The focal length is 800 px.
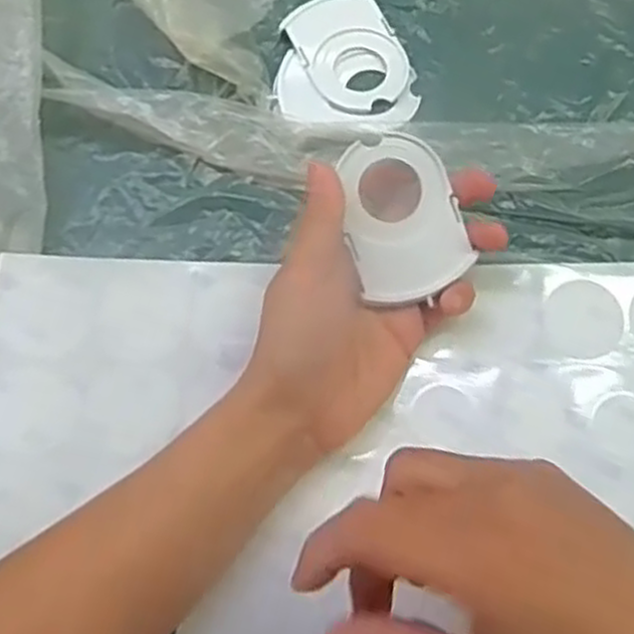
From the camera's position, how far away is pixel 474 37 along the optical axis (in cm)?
43.9

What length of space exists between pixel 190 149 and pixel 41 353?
0.122 metres

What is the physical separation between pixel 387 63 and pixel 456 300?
0.152 meters

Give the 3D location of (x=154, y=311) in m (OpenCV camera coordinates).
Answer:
(-0.076, -0.005, 0.403)

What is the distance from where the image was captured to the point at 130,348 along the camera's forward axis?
39.9 centimetres

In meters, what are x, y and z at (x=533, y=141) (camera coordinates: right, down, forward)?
(0.116, -0.095, 0.409)

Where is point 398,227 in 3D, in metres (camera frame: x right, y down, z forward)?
(0.039, -0.043, 0.369)

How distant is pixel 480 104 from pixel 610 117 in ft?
0.238

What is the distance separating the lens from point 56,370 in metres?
0.395

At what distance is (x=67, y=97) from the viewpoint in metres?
0.429

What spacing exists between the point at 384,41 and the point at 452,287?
159 millimetres

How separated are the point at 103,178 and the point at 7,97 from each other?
0.193 ft

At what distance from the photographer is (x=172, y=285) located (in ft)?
1.329

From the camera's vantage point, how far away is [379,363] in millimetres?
370

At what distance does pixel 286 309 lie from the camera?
1.135ft

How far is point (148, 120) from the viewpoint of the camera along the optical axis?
42.0 centimetres

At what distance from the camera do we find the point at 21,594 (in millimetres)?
335
